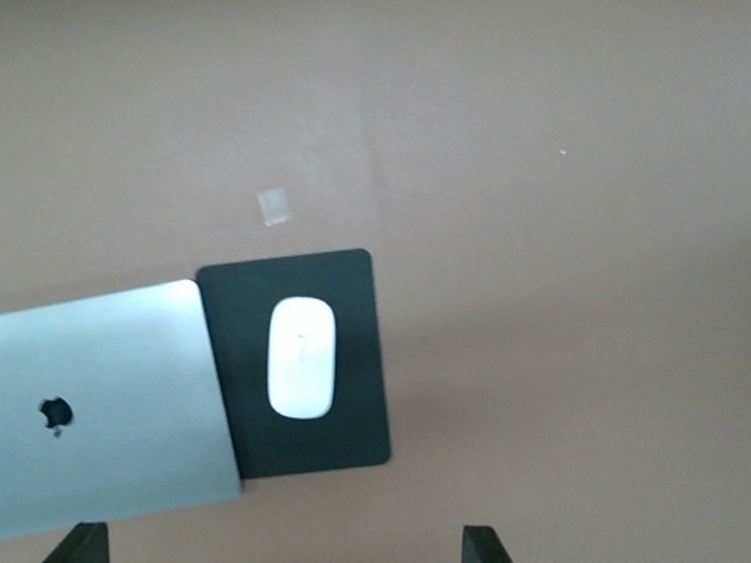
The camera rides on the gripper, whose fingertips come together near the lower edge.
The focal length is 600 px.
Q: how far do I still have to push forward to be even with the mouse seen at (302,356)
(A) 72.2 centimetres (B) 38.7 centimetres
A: B
